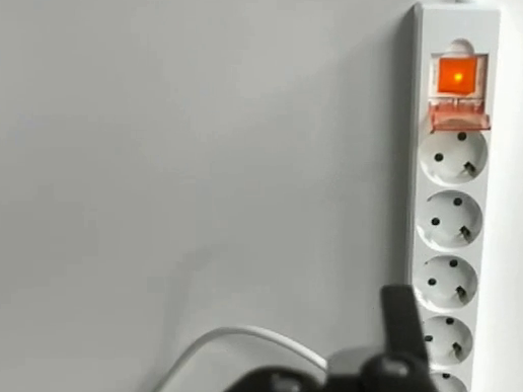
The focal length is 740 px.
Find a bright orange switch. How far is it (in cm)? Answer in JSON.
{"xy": [456, 71], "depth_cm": 42.6}
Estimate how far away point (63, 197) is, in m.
0.494
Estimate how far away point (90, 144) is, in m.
0.480
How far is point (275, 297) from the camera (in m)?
0.518
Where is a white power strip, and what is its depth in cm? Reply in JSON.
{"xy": [456, 30], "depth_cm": 41.3}
